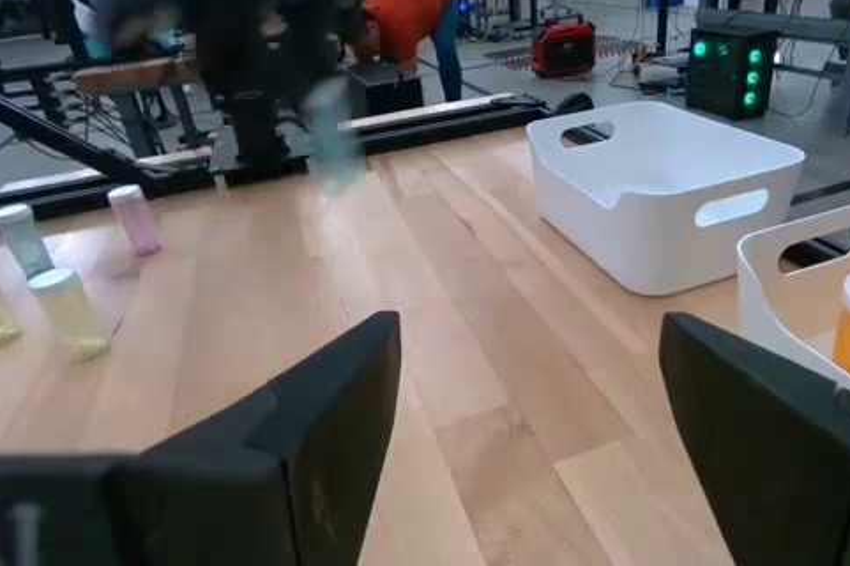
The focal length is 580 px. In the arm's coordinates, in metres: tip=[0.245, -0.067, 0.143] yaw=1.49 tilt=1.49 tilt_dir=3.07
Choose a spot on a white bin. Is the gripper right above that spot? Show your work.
White bin: pixel (652, 195)
Spot straight below the gripper: below the picture
Error right in the picture ≈ 0.090 m
Error up in the picture ≈ 0.241 m
Picture right, in the arm's axes = (cos(yaw), sin(yaw)) = (cos(1.49), sin(1.49)) = (0.081, 0.997)
Picture up, in the arm's axes = (-sin(yaw), cos(yaw)) = (-0.997, 0.081)
Move = error right × picture right + error up × picture up = 0.090 × (0.081, 0.997) + 0.241 × (-0.997, 0.081) = (-0.233, 0.109) m
New position = tip + move = (0.245, -0.067) + (-0.233, 0.109) = (0.012, 0.042) m
Length of the move = √((-0.233)² + 0.109²) = 0.257 m
Lined up (within 0.02 m)? 0.257 ≥ 0.02, so no
